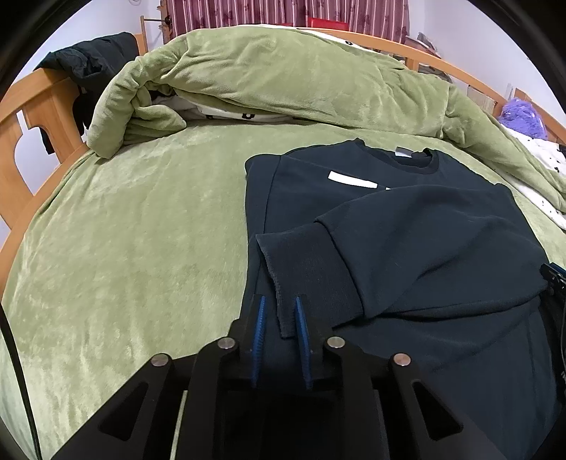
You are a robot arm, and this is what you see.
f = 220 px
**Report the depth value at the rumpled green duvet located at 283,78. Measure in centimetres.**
34.7 centimeters

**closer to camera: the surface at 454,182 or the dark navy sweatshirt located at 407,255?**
the dark navy sweatshirt located at 407,255

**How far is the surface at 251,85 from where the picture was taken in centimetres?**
34.4 centimeters

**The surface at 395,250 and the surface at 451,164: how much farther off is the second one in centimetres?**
13.7 centimeters

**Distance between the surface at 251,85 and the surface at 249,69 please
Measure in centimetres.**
4.3 centimeters

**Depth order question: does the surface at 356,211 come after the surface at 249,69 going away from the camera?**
no

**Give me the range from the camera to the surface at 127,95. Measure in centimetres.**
29.3 centimeters

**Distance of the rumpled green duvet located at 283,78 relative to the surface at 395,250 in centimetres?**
40.5 centimeters

